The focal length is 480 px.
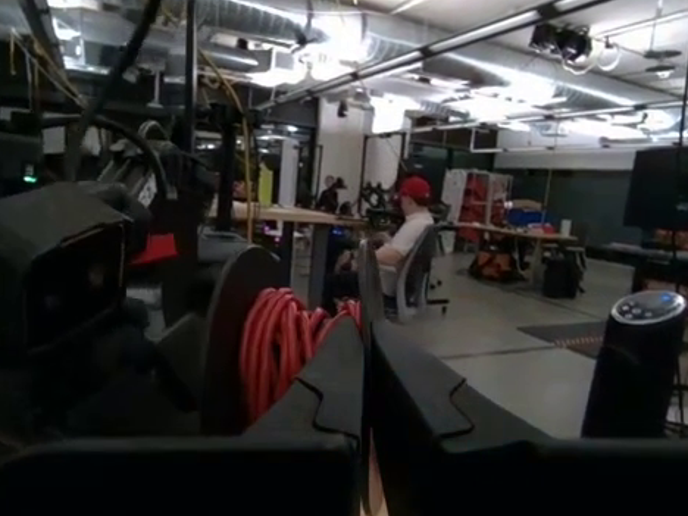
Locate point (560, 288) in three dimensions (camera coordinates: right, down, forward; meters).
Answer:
(2.522, 0.361, 5.700)

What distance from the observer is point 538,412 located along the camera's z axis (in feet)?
9.343

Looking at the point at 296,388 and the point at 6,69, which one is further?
the point at 6,69

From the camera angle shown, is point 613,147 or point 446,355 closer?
point 446,355

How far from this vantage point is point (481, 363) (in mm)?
3511

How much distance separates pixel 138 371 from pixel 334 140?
18.810ft

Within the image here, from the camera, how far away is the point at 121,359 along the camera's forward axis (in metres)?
0.177

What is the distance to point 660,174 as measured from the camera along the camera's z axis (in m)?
2.543

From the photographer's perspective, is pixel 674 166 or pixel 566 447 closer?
pixel 566 447

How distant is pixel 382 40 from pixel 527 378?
3.379m

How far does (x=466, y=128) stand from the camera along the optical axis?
582.3 centimetres

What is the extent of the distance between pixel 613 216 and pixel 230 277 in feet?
19.820

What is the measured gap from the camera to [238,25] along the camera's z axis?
4.542 metres

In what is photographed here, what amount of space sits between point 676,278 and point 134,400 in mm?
2887

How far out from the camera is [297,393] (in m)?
0.070

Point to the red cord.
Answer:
(287, 346)

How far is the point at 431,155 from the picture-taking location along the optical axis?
5.843 meters

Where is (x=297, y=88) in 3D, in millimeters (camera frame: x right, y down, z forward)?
(-550, -1977, 5565)
